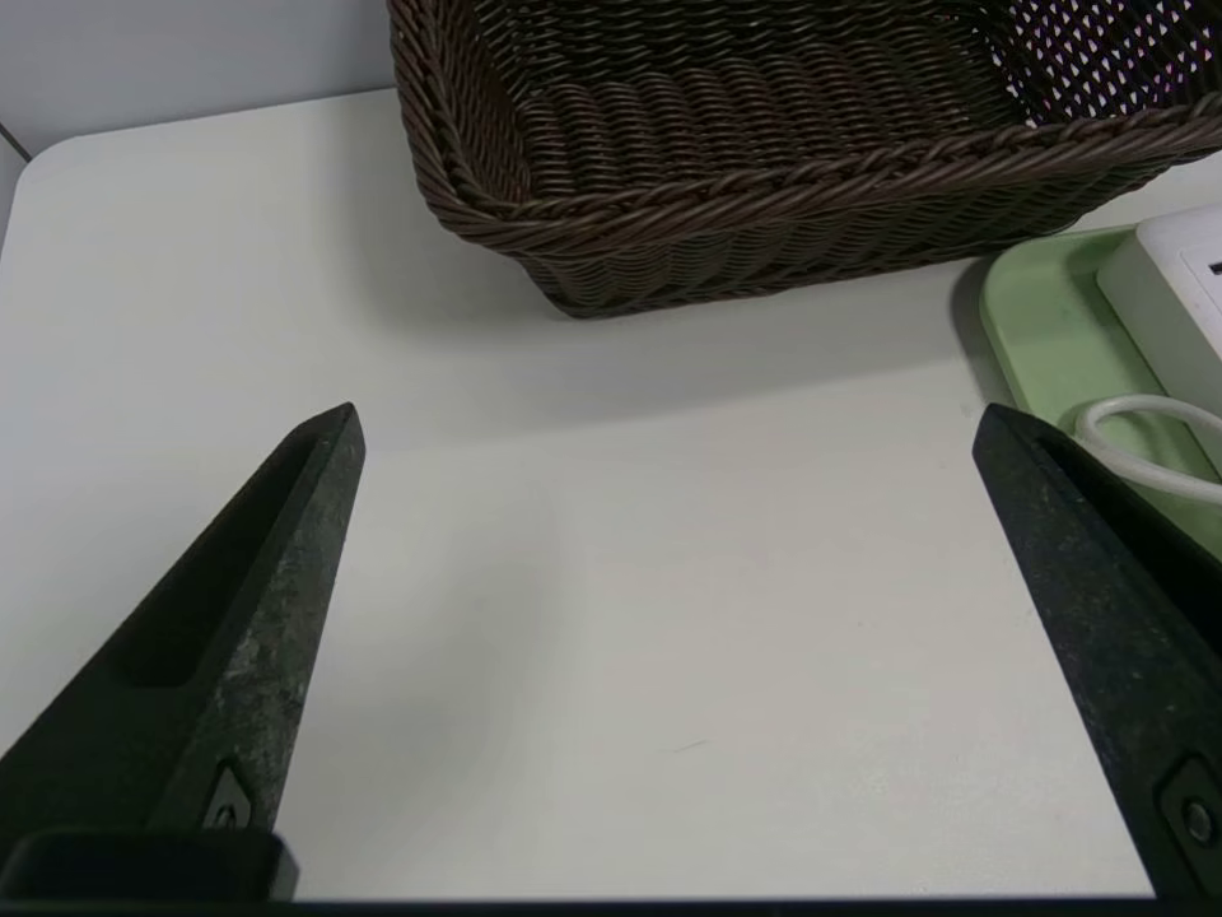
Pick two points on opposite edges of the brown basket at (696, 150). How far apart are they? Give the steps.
Physical span ~ 25.5 cm
Edge pixels: (414, 158), (1195, 158)
Apparent span = 1195 - 414 = 781 px
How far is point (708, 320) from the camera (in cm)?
34.6
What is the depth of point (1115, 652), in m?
0.09
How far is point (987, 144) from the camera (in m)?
0.26
